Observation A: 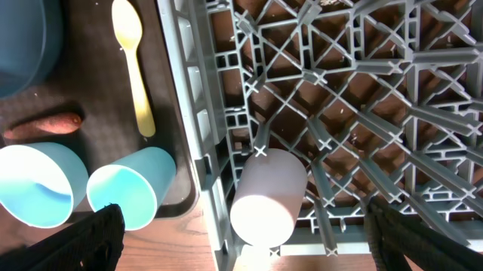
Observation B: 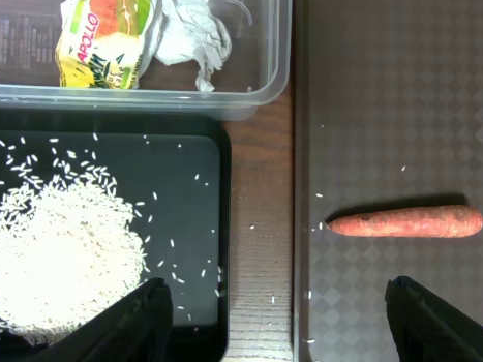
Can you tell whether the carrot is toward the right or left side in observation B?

right

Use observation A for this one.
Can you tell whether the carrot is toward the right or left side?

left

